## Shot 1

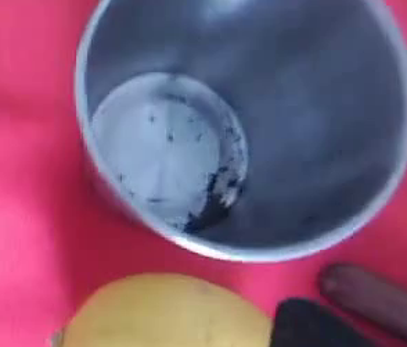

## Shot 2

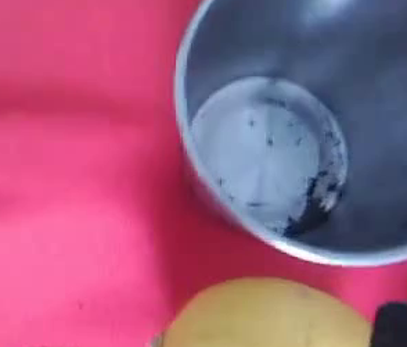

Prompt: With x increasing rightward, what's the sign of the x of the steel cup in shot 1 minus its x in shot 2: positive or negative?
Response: negative

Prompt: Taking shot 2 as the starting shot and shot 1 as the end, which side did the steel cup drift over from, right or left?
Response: right

